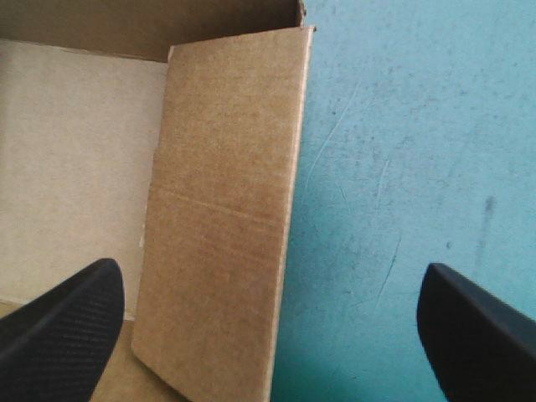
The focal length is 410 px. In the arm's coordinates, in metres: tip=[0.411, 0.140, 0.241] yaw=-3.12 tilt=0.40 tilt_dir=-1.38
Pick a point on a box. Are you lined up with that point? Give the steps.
Box: at (86, 71)
Spot straight below the gripper: (276, 268)
Gap right in the picture ≈ -0.139 m
Gap up in the picture ≈ 0.110 m
Picture right, in the arm's axes = (cos(yaw), sin(yaw)) = (cos(-3.12), sin(-3.12)) = (-1.000, -0.022)
Picture up, in the arm's axes = (-sin(yaw), cos(yaw)) = (0.022, -1.000)
Move = gap right × picture right + gap up × picture up = -0.139 × (-1.000, -0.022) + 0.110 × (0.022, -1.000) = (0.141, -0.107) m
Goal = tip + move = (0.411, 0.140) + (0.141, -0.107) = (0.552, 0.033) m
Length of the move = √(0.141² + (-0.107)²) = 0.177 m
Lined up (within 0.02 m)? 0.177 ≥ 0.02, so no
